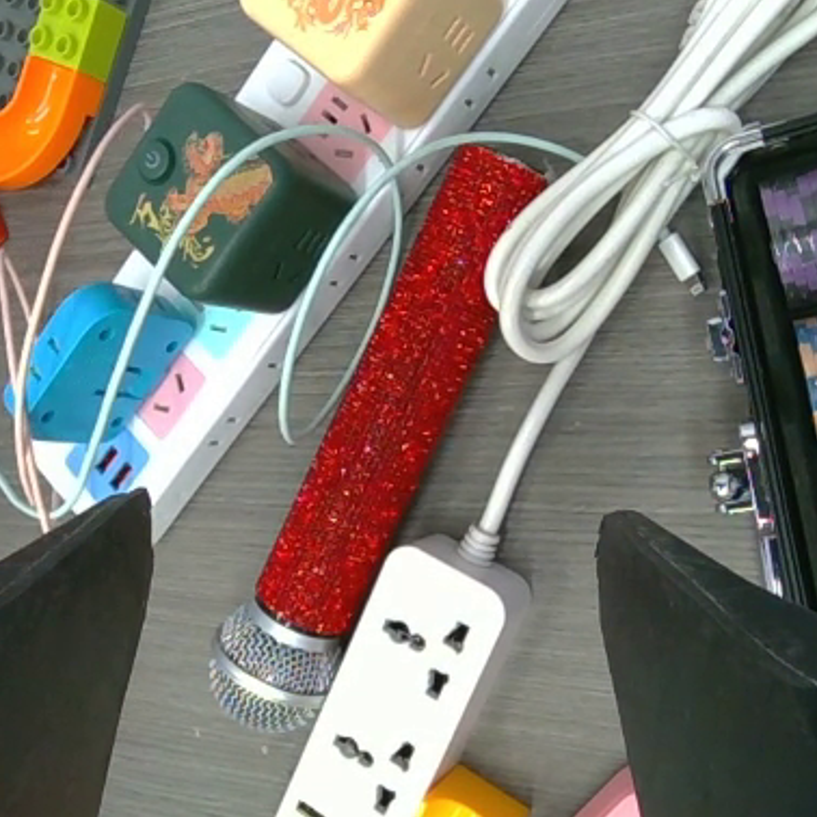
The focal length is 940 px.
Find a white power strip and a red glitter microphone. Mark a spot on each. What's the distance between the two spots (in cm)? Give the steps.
White power strip: pixel (444, 608), depth ~ 33.0 cm
Red glitter microphone: pixel (286, 630), depth ~ 34.4 cm
Gap in the image plane ~ 5.8 cm
Depth gap = 34.4 - 33.0 = 1.4 cm
Total distance = sqrt(gap in the image plane**2 + depth gap**2) = sqrt(5.8**2 + 1.4**2) = 6.0 cm
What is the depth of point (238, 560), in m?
0.403
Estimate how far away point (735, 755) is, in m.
0.091
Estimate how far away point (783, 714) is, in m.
0.080
